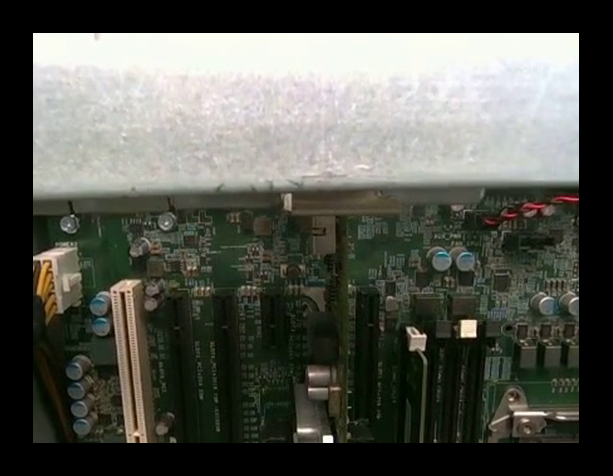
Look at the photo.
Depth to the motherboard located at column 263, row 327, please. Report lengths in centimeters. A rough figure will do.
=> 21
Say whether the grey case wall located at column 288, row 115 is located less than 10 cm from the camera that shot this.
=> yes
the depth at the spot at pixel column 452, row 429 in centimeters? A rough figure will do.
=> 22
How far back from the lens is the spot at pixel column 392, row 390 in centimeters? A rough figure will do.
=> 22
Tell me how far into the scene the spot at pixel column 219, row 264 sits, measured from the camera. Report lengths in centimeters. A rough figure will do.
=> 21
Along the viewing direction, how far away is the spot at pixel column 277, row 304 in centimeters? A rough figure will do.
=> 21
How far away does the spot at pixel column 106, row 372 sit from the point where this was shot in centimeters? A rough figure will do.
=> 22
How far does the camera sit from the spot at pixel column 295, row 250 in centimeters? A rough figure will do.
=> 21
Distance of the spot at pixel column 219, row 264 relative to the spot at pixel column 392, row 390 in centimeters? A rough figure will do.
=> 10
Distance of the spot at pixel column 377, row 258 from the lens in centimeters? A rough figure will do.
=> 21
